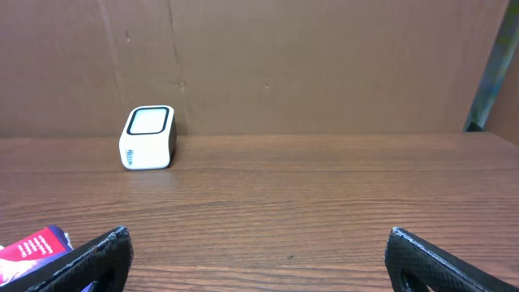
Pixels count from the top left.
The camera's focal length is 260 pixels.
The axial distance from the jaws to the small white box at pixel (148, 137) is 37 cm.
